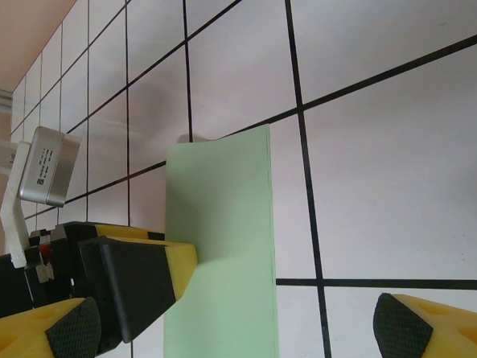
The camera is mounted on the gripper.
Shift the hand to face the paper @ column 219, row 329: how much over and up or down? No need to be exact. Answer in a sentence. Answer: You'd go 0.01 m left and 0.11 m down.
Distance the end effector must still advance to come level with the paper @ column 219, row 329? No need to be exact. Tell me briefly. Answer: 0.09 m or so.
